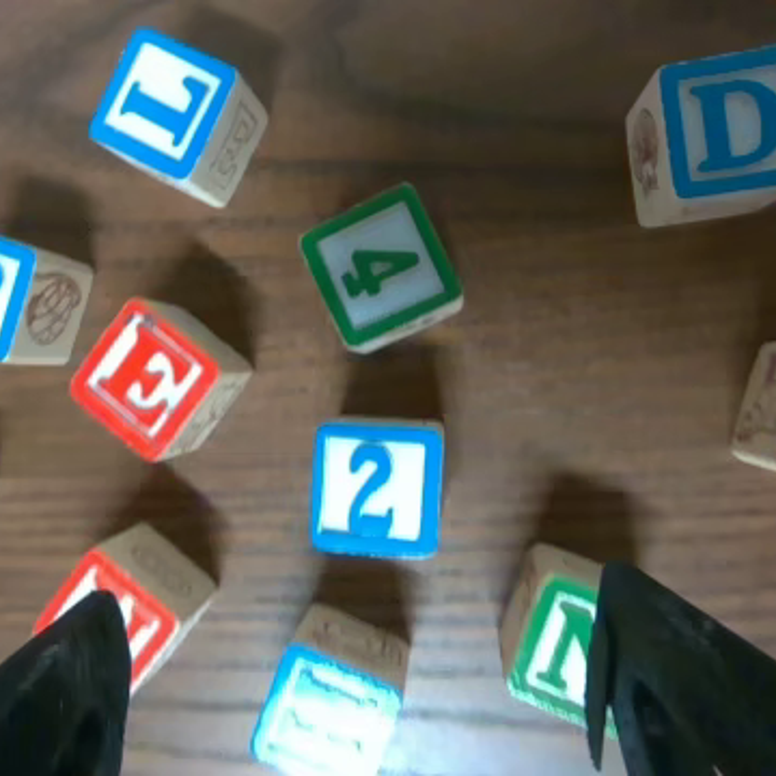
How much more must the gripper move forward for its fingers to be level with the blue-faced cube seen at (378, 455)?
6.9 cm

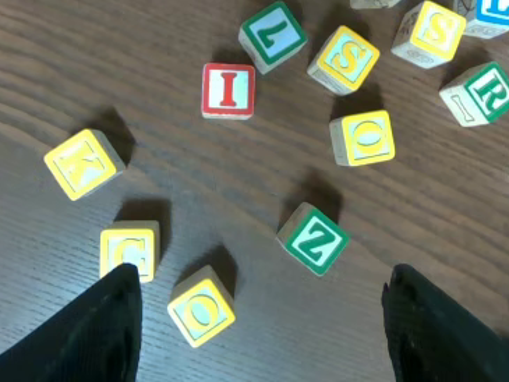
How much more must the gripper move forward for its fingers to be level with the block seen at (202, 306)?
11.6 cm

